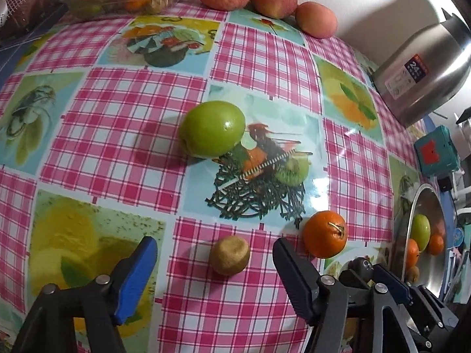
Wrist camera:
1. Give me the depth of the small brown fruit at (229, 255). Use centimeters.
11 centimeters
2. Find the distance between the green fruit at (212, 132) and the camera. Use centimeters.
12 centimeters
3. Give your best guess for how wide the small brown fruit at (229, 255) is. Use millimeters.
25 millimeters
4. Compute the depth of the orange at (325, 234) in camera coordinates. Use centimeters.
12 centimeters
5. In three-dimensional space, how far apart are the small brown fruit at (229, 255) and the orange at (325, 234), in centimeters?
7 centimeters
